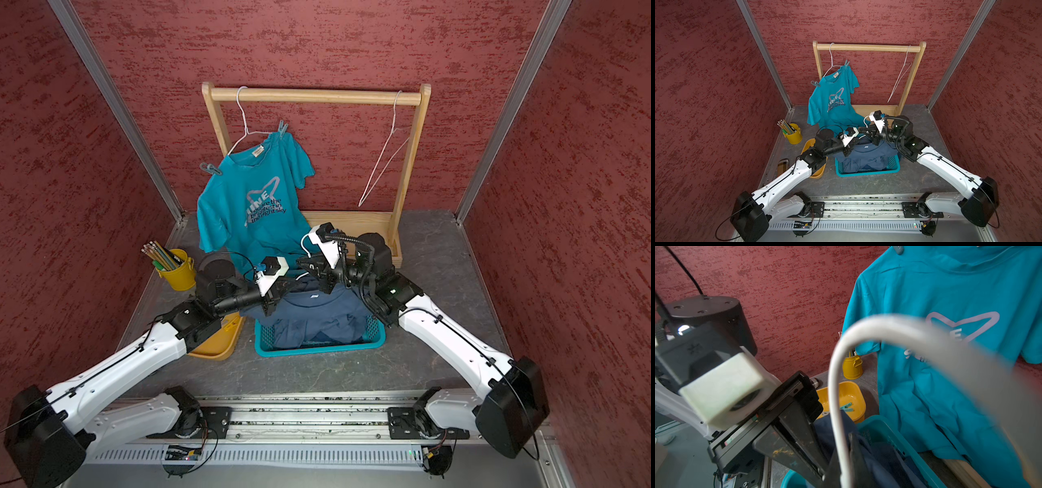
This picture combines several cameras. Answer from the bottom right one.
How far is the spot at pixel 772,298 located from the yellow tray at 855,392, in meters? Close to 0.466 m.
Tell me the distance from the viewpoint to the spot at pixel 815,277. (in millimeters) 549 mm, roughly.
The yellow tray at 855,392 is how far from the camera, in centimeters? Depth: 51.0 cm.
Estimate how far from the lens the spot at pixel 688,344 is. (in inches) 2.7 in.
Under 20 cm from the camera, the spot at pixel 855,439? Yes
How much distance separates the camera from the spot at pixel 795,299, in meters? The camera is 0.557 m from the spot at pixel 795,299.
